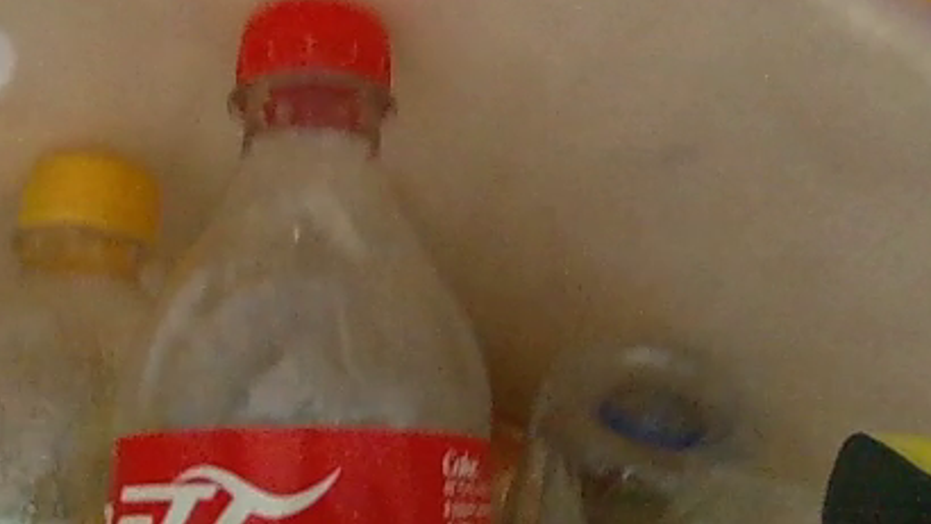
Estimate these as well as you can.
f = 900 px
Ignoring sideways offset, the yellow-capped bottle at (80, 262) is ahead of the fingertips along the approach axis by 0.097 m.
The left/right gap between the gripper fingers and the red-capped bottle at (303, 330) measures 0.013 m to the left.
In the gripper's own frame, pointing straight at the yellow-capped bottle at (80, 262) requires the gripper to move down.
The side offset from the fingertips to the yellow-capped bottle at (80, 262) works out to 0.066 m to the left.
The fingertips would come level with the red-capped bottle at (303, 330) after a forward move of 0.047 m.
